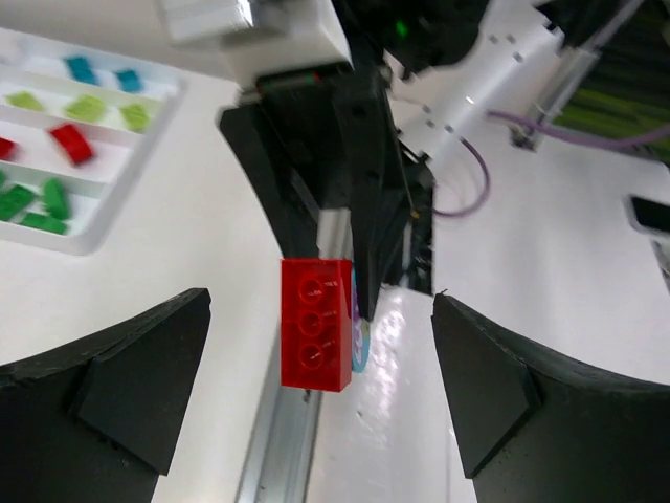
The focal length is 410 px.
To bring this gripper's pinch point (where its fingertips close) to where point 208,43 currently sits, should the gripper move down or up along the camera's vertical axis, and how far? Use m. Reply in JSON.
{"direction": "up", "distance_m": 0.103}

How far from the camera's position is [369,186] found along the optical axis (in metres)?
0.204

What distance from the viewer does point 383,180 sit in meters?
0.229

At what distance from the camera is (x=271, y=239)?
56.4 cm

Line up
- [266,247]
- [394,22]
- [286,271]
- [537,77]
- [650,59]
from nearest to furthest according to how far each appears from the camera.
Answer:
[286,271] < [394,22] < [266,247] < [537,77] < [650,59]

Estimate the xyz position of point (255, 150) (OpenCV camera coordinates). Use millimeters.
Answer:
(-40, -53, 207)

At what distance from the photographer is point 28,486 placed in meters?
0.067

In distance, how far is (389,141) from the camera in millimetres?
204

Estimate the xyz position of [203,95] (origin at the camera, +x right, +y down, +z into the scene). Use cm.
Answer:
(-22.4, -27.1, 69.6)

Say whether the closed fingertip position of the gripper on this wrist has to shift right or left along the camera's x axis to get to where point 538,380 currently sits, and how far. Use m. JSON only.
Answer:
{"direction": "right", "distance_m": 0.042}

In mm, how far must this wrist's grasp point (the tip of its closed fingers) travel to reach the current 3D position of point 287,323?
64

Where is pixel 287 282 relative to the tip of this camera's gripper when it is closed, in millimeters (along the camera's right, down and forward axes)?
(-18, -3, 60)

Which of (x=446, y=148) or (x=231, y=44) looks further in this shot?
(x=446, y=148)

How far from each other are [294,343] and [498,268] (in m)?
0.472

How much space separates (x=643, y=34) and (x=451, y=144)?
12.187ft

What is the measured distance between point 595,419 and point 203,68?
0.839 m

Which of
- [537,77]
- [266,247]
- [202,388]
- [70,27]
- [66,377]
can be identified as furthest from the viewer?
[70,27]

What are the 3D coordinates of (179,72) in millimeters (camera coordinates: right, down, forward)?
(-258, -303, 677)

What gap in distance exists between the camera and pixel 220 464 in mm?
411

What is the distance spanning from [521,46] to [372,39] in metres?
0.259

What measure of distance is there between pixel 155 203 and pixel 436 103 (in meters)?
0.389

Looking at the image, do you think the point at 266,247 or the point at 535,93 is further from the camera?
the point at 535,93

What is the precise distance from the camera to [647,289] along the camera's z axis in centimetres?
62.5

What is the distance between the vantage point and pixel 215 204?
57.9 centimetres

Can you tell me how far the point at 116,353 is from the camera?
8.8 cm

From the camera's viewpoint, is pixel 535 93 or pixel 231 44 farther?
pixel 535 93

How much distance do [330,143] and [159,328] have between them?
0.469 feet
